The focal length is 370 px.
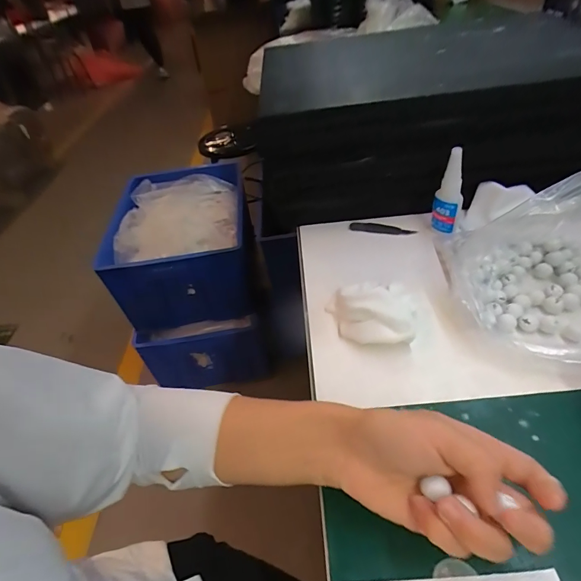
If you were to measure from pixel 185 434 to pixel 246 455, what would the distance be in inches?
2.43

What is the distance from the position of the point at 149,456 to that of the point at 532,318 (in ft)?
1.199

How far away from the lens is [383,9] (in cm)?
103.9

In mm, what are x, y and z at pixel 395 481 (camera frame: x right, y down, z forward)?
(66, 120, 236)

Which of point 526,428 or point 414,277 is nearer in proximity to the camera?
point 526,428

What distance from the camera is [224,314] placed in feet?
3.797

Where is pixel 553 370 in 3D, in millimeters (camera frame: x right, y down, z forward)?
(232, 71, 331)

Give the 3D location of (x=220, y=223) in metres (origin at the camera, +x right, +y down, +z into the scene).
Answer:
(-0.213, -0.204, 1.147)

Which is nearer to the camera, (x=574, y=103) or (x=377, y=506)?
(x=377, y=506)

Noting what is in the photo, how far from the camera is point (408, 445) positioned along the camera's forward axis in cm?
22.1

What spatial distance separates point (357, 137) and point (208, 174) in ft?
3.052

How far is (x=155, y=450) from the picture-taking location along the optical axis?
302mm

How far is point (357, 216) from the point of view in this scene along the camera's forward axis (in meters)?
0.521

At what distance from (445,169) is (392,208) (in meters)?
0.086

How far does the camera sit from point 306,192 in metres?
0.487

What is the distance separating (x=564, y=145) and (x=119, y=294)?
1.031 meters

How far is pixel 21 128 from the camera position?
213.0 centimetres

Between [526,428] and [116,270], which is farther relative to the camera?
[116,270]

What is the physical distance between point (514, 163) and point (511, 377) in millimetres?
295

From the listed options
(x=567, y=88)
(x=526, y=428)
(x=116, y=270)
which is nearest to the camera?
(x=526, y=428)

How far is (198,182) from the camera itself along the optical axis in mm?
1289

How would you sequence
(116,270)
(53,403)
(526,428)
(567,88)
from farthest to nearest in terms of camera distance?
1. (116,270)
2. (567,88)
3. (526,428)
4. (53,403)

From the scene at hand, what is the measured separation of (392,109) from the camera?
429mm
